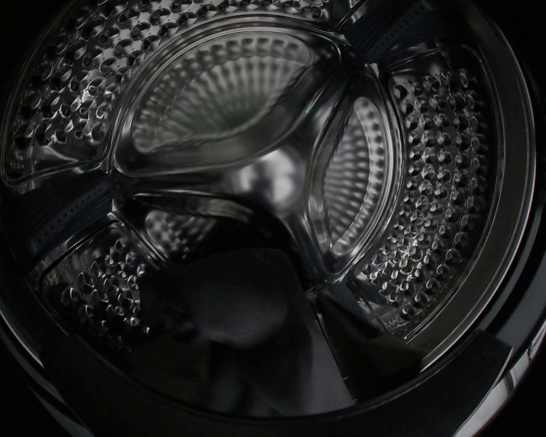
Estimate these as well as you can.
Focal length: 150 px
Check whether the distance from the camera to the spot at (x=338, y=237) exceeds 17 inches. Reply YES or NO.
NO
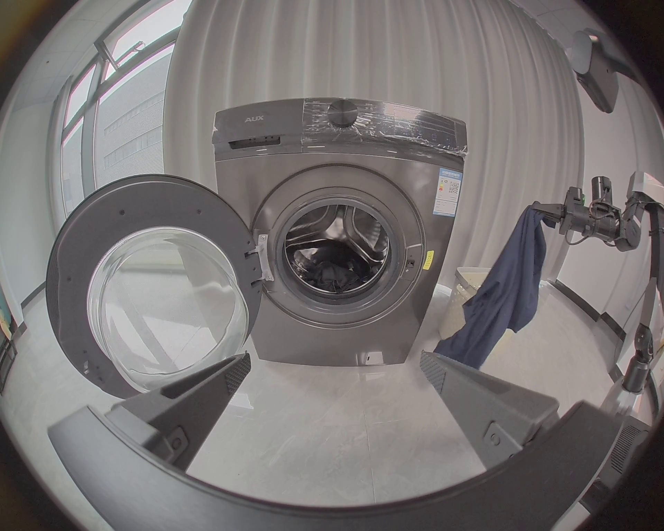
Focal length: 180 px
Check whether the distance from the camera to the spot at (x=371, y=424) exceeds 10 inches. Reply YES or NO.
YES
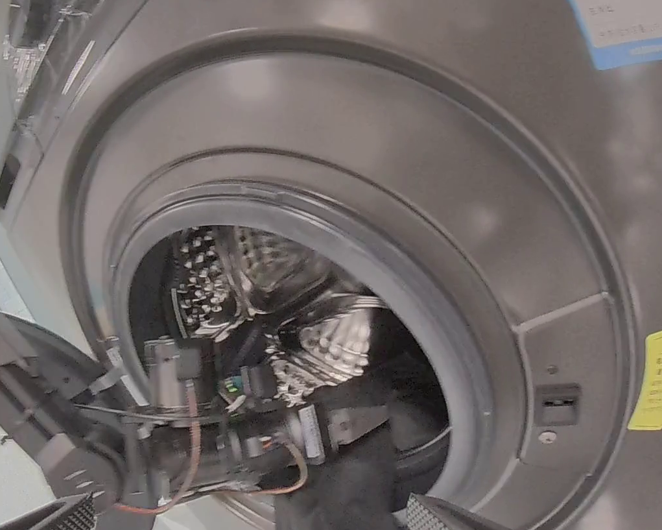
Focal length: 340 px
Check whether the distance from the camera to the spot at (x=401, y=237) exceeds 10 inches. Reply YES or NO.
NO
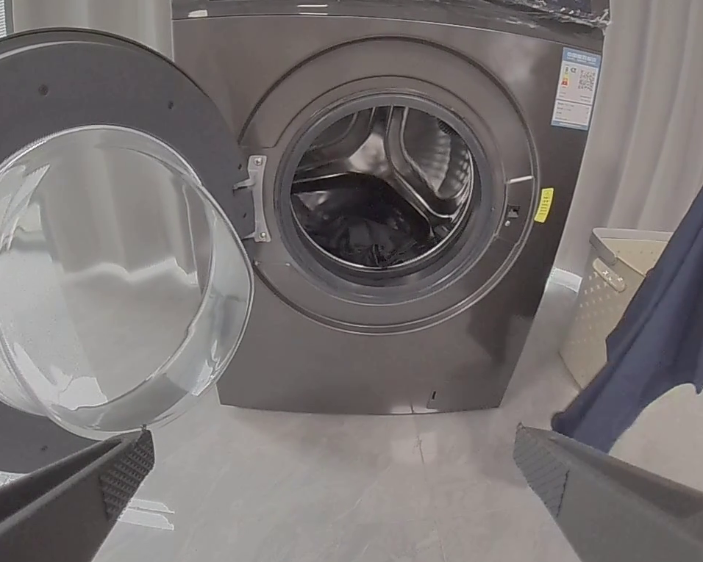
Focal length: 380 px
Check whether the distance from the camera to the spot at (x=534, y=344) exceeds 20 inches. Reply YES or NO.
YES
